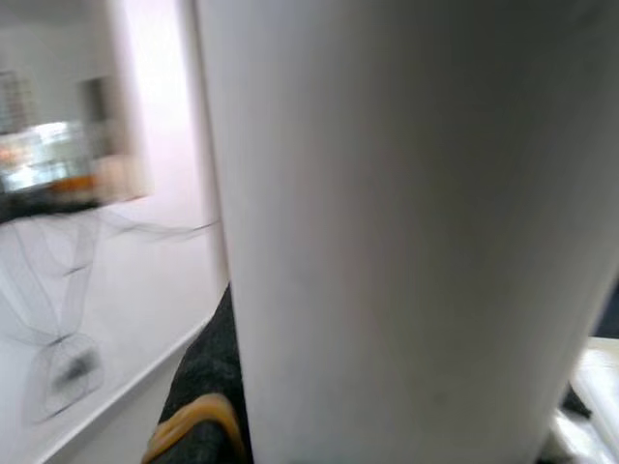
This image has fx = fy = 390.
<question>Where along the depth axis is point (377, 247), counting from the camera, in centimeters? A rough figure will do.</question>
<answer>6 centimeters</answer>
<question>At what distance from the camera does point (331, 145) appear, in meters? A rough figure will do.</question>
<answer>0.06 meters</answer>
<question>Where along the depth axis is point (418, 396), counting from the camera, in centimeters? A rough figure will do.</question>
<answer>7 centimeters</answer>
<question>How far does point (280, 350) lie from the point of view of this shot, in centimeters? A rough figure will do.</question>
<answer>7 centimeters</answer>
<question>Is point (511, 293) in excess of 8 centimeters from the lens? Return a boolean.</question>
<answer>false</answer>
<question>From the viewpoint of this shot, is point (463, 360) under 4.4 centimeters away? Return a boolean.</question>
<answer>false</answer>
